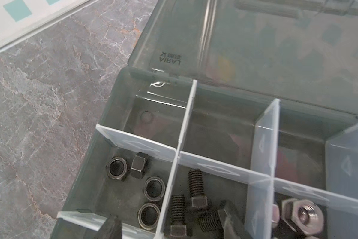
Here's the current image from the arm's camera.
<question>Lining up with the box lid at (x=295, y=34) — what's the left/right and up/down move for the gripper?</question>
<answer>Right: 168 millimeters, up: 54 millimeters</answer>
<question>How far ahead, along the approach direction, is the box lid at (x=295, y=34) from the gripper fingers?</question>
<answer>223 millimeters</answer>
